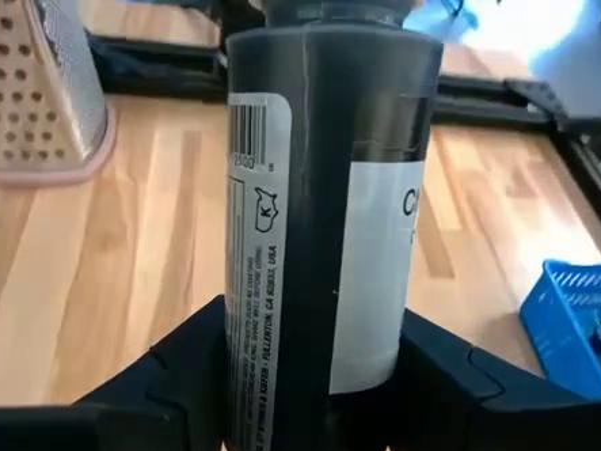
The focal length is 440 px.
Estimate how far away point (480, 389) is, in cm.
6.2
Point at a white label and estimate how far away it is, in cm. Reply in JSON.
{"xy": [383, 182], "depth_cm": 6.3}
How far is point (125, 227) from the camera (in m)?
0.354
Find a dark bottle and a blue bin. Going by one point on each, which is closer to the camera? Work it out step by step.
Dark bottle: pixel (331, 72), depth ≈ 5.7 cm
Blue bin: pixel (582, 294), depth ≈ 34.8 cm
Comparison: 5.7 < 34.8
Closer: dark bottle
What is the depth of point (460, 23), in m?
2.447
